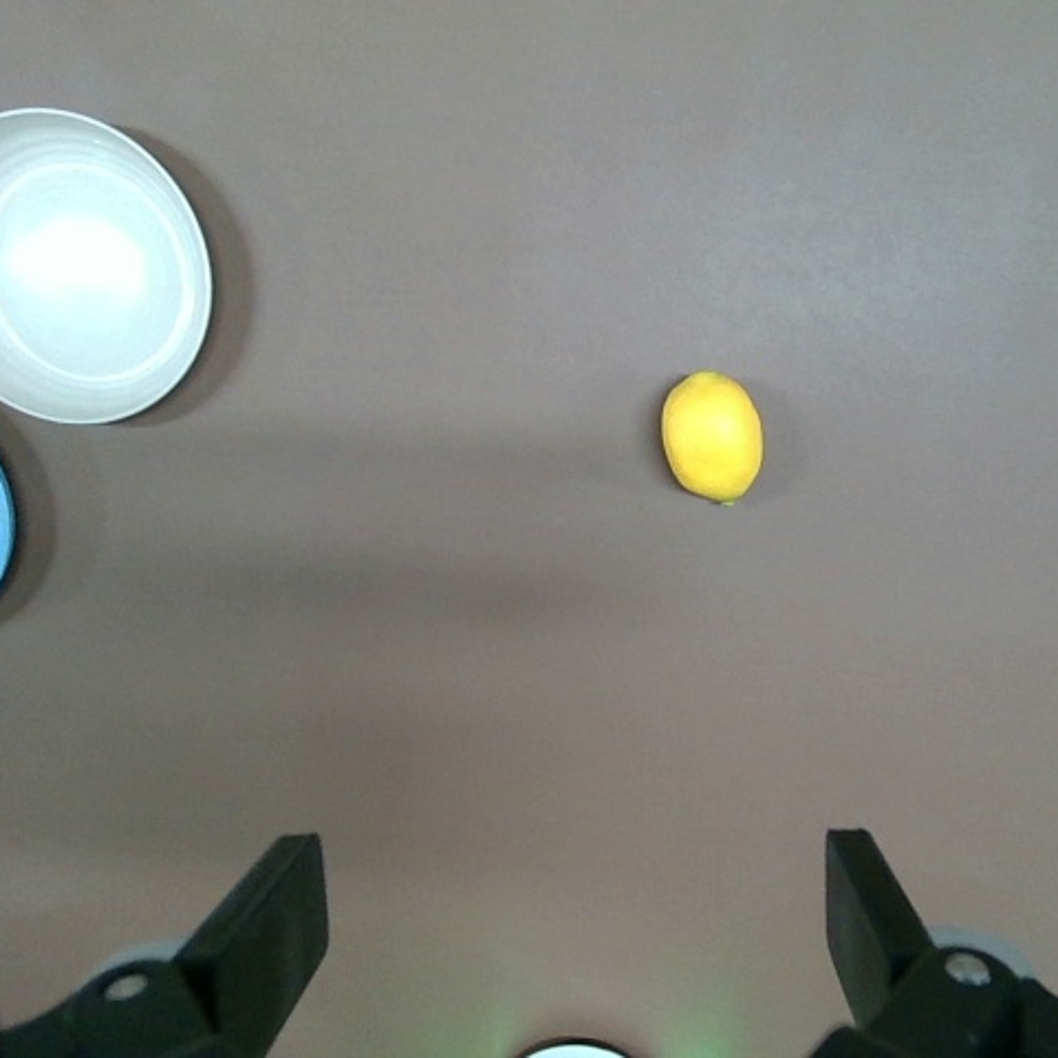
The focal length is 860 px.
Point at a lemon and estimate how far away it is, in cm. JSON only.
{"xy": [713, 441], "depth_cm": 53.5}
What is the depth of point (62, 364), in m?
0.575
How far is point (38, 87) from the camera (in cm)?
55.3
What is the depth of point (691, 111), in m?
0.542
